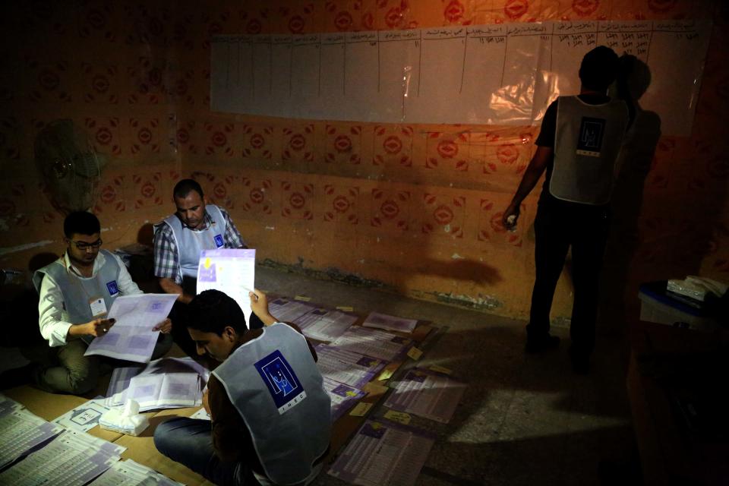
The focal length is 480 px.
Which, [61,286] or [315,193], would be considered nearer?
[61,286]

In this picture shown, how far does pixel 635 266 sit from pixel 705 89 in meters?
1.12

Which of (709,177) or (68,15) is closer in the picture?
(709,177)

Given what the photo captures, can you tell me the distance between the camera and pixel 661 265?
3035mm

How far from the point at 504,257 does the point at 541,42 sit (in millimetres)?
1447

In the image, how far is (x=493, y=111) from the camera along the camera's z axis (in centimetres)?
329

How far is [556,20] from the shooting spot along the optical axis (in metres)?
3.02

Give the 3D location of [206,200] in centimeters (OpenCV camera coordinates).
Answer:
(-152, -41, 459)

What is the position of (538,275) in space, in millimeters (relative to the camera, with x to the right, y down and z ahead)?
(1043, 194, 2867)

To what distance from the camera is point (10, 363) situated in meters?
2.71

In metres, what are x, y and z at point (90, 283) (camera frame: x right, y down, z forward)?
(-1.44, 0.21, 2.50)

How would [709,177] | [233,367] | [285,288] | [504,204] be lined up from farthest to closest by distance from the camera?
[285,288] → [504,204] → [709,177] → [233,367]

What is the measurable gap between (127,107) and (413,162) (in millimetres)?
2531

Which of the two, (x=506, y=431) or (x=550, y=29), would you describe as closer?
(x=506, y=431)

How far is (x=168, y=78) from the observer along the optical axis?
4.43 m

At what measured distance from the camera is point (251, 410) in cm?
149

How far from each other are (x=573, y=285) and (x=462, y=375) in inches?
39.7

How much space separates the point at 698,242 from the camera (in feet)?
9.55

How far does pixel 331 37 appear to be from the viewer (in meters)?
3.73

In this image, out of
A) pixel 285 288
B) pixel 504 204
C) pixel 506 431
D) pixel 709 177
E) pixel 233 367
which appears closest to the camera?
pixel 233 367

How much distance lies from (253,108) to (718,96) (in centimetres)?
336

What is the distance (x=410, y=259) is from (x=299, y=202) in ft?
3.65

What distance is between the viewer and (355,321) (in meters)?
3.42
